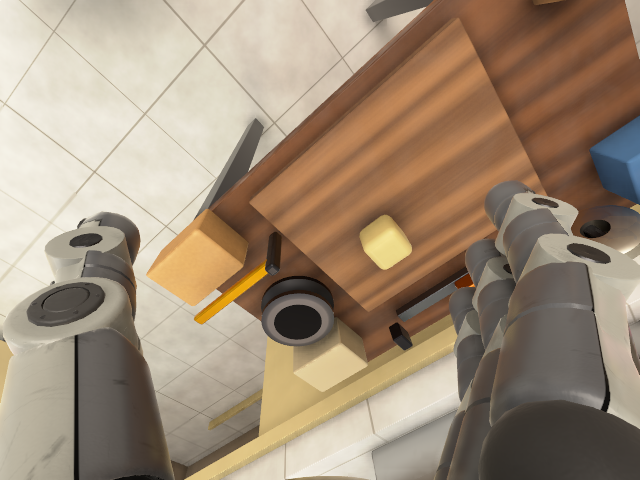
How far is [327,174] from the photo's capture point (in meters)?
0.393

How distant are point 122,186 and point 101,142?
6.79 inches

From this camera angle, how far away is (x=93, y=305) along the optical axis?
8.9 cm

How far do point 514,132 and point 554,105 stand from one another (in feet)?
0.202

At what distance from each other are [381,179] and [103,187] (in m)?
1.271

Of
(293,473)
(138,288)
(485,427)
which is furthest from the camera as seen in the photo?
(138,288)

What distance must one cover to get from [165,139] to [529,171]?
46.27 inches

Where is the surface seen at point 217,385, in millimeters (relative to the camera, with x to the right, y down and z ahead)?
(-614, 872, 1931)

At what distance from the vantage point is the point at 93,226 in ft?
0.438

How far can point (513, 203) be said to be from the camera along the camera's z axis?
122 mm

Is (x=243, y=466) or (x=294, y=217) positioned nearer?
(x=294, y=217)

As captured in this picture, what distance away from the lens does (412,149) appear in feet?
1.261

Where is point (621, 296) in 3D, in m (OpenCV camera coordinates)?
(0.070, 0.013, 0.075)

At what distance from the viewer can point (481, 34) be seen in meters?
0.344

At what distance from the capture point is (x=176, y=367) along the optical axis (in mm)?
1825

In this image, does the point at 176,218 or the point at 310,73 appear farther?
the point at 176,218

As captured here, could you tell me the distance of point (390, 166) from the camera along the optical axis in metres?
0.393

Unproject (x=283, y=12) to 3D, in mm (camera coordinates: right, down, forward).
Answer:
(-115, -716, 1015)

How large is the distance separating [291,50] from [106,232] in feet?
3.704

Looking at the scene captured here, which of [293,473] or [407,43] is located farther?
[293,473]

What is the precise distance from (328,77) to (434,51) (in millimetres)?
873

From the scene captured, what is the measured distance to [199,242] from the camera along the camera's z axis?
38.1 centimetres

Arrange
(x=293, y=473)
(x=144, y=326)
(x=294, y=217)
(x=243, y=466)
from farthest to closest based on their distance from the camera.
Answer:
(x=144, y=326) → (x=243, y=466) → (x=293, y=473) → (x=294, y=217)
